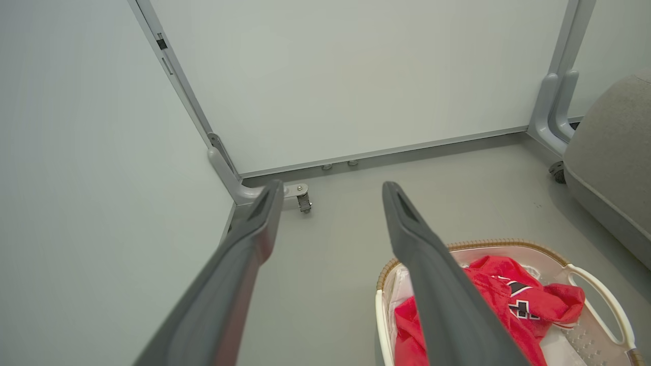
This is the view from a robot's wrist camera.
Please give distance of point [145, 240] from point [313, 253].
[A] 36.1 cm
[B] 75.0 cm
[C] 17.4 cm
[A]
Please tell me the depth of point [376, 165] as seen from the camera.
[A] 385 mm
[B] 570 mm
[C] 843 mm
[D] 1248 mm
[C]
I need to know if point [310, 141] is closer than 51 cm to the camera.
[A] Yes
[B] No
[B]
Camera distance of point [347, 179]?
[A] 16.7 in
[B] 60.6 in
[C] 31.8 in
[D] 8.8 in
[C]
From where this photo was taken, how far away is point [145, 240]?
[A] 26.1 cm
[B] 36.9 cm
[B]
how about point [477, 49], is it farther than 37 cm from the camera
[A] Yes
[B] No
[A]
